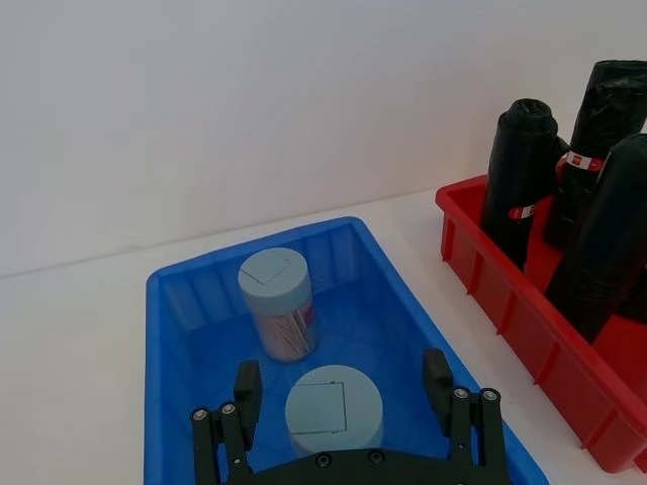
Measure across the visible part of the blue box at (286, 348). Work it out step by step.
Physical span ≈ 17.8 cm
Edge pixels: (146, 364), (439, 332)
Span in the image = √((439 - 146)² + (364 - 332)²) = 295 px
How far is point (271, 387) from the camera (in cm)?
30.1
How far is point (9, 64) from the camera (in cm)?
32.0
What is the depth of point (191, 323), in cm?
33.8
